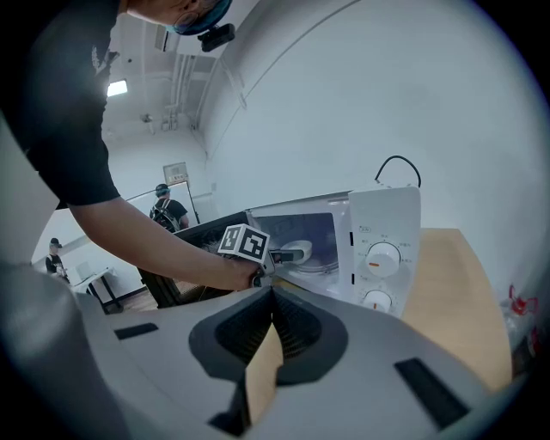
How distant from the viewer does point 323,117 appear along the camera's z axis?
0.609 meters

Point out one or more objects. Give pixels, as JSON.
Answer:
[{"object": "bowl", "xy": [308, 247]}]

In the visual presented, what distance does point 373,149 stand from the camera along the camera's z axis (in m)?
0.496

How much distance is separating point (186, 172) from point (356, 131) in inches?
105.54

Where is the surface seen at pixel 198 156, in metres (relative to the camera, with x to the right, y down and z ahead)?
(-1.536, -1.266, 2.209)

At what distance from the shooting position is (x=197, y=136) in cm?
215.8

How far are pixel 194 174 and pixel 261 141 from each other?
1.852 metres

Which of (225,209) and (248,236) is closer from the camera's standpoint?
(248,236)

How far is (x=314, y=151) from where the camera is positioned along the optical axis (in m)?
0.736

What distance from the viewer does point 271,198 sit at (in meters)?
1.196

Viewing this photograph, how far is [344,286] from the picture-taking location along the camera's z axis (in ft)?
0.678

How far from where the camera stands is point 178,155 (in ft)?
6.553

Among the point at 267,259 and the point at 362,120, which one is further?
the point at 362,120

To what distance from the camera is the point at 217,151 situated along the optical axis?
1805mm

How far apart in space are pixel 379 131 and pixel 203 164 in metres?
2.750

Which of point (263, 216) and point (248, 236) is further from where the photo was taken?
point (263, 216)

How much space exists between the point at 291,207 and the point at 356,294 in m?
0.190

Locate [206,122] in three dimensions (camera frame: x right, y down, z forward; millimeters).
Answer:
(-1246, -1780, 1863)
